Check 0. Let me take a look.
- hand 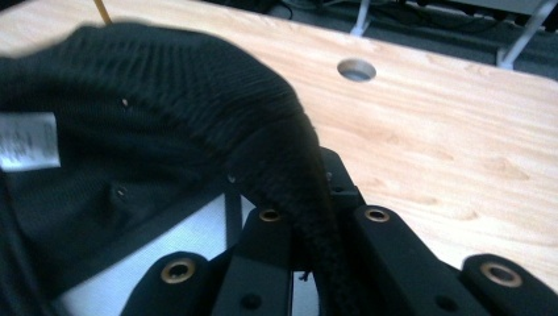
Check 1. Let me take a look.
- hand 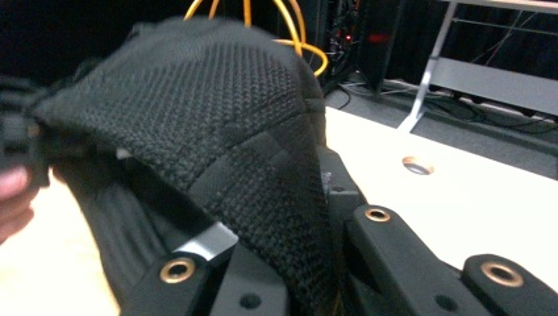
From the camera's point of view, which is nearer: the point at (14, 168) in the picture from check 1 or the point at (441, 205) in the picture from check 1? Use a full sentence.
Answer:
Between the point at (14, 168) in the picture from check 1 and the point at (441, 205) in the picture from check 1, the one closer to the camera is the point at (14, 168) in the picture from check 1.
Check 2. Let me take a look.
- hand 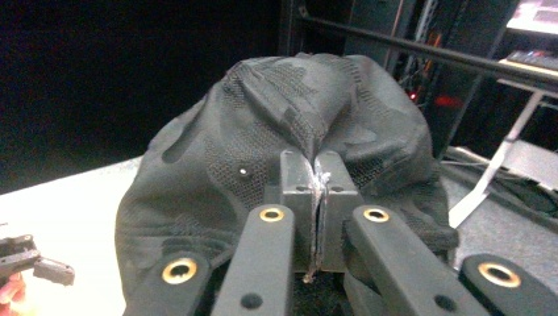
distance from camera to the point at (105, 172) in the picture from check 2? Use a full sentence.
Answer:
The estimated depth of the point at (105, 172) in the picture from check 2 from the camera is 89.4 cm.
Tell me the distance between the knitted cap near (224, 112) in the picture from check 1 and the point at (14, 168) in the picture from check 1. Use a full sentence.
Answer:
The vector from the knitted cap near (224, 112) in the picture from check 1 to the point at (14, 168) in the picture from check 1 has a length of 13.4 cm.
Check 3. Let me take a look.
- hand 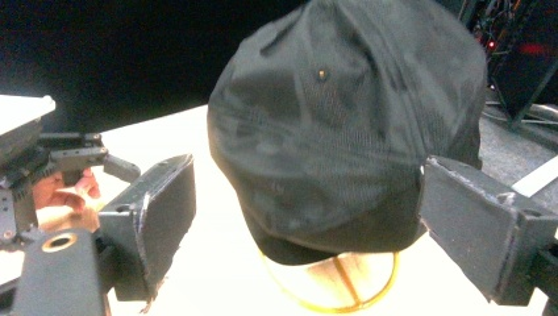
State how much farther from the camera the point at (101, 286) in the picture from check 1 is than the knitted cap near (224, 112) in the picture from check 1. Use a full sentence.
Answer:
From the camera, the point at (101, 286) in the picture from check 1 is more distant than the knitted cap near (224, 112) in the picture from check 1 by 21.7 cm.
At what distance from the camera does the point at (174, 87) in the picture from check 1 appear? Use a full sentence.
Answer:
The range from the camera to the point at (174, 87) in the picture from check 1 is 7.3 cm.
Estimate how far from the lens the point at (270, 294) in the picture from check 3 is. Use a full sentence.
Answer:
Judging by eye, the point at (270, 294) in the picture from check 3 is 28.8 cm from the camera.
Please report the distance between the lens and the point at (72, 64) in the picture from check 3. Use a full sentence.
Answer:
The point at (72, 64) in the picture from check 3 lies at roughly 87.5 cm from the camera.
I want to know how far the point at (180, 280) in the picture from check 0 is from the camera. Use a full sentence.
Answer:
The point at (180, 280) in the picture from check 0 lies at roughly 5.5 cm from the camera.
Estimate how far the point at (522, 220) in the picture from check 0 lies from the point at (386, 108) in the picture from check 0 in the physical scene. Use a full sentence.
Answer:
The segment joining the point at (386, 108) in the picture from check 0 and the point at (522, 220) in the picture from check 0 has a length of 16.1 cm.
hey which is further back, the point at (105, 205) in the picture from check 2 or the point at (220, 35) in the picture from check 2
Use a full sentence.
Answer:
Of the two, the point at (105, 205) in the picture from check 2 and the point at (220, 35) in the picture from check 2, the farther is the point at (220, 35) in the picture from check 2.
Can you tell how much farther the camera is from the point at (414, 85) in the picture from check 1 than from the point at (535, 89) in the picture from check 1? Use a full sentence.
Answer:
The additional distance from the camera to the point at (414, 85) in the picture from check 1, beyond the point at (535, 89) in the picture from check 1, is 72.7 cm.
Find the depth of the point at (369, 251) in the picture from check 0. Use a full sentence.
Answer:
Measured from the camera, the point at (369, 251) in the picture from check 0 is 6.3 cm away.
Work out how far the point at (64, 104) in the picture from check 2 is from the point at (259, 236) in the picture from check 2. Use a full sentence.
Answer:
In the real scene, the point at (64, 104) in the picture from check 2 and the point at (259, 236) in the picture from check 2 are separated by 112.3 cm, point to point.
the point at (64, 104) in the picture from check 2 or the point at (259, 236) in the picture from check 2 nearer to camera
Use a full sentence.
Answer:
In the depth comparison of the point at (64, 104) in the picture from check 2 and the point at (259, 236) in the picture from check 2, the closer one is the point at (259, 236) in the picture from check 2.
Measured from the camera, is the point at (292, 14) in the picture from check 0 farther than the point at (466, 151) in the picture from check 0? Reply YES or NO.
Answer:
YES
